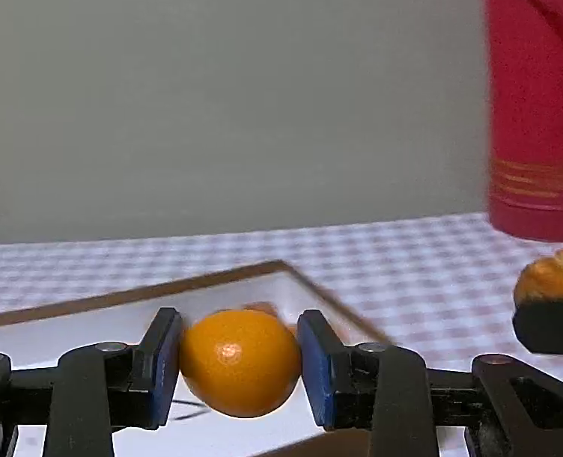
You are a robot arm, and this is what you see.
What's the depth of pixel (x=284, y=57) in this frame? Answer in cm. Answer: 64.0 cm.
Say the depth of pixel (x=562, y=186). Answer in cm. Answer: 52.7 cm.
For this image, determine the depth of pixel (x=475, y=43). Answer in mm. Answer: 631 mm.
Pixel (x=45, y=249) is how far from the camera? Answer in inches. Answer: 25.2 in.
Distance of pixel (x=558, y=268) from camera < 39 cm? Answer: Yes.
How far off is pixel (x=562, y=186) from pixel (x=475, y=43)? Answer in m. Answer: 0.217 m.
